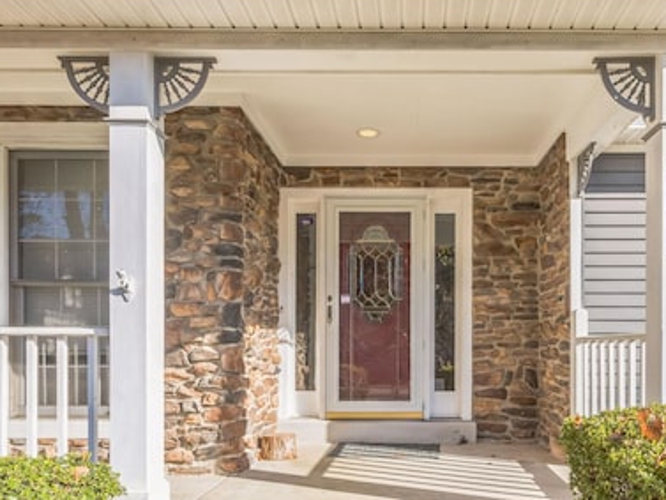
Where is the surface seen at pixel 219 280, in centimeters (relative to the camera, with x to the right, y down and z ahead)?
(-72, 20, 395)

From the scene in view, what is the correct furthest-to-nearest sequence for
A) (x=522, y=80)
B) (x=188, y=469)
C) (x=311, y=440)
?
(x=311, y=440) > (x=188, y=469) > (x=522, y=80)

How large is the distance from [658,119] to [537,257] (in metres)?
2.38

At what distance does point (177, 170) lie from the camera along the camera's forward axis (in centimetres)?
400

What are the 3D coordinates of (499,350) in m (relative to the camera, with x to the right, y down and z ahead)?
(1.44, 0.87, 4.95)

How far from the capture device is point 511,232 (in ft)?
16.4

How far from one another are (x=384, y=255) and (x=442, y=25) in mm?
2686

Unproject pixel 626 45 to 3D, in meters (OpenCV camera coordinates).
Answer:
(1.39, -0.97, 2.70)

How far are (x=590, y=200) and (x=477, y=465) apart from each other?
2.21 m

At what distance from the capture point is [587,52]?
274 cm

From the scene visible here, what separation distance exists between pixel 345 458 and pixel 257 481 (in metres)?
0.78

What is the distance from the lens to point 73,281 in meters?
4.21

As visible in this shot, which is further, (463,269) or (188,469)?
(463,269)

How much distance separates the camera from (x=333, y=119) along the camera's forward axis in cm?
425

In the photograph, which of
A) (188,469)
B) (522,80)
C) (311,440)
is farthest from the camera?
(311,440)

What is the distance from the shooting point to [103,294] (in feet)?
13.8

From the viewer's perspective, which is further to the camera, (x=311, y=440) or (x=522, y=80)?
(x=311, y=440)

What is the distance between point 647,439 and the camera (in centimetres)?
185

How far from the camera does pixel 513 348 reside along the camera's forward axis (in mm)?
4944

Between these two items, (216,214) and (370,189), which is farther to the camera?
(370,189)

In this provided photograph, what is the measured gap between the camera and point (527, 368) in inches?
193

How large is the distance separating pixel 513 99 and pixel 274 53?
61.5 inches

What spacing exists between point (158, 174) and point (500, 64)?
178cm
